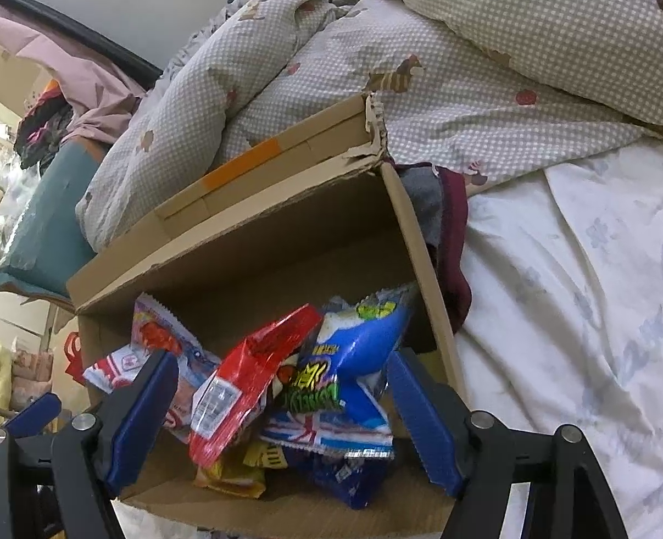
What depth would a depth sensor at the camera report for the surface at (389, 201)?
Roughly 19.7 centimetres.
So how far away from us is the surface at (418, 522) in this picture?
Roughly 13.2 centimetres.
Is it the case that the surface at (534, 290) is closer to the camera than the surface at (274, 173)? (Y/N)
Y.
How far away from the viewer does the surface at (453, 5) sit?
Roughly 24.7 centimetres.
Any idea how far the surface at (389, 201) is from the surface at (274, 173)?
Roughly 18.3 centimetres.
